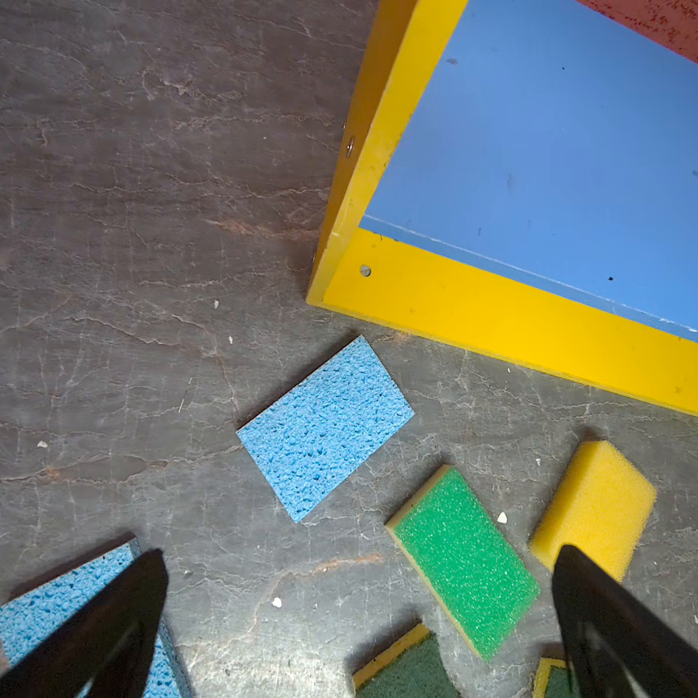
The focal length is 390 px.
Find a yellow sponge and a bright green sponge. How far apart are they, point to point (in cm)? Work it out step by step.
Yellow sponge: pixel (598, 512), depth ≈ 32.9 cm
Bright green sponge: pixel (447, 534), depth ≈ 30.0 cm
Offset across the image ≈ 13.4 cm
Depth offset = 32.9 - 30.0 = 2.9 cm
Straight-line distance = √(offset across the image² + depth offset²) = √(13.4² + 2.9²) = 13.7 cm
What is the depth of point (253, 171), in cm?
34.0
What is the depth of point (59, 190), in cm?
29.7
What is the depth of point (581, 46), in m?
0.26
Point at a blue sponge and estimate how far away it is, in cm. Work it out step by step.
Location: (330, 423)
Edges: (265, 477), (392, 379)
Size in pixels = √((392 - 265)² + (477 - 379)²) = 160 px
Physical size ≈ 11.9 cm
Distance from the camera = focal length × physical size / size in pixels = 390 × 11.9 / 160 = 29.0 cm
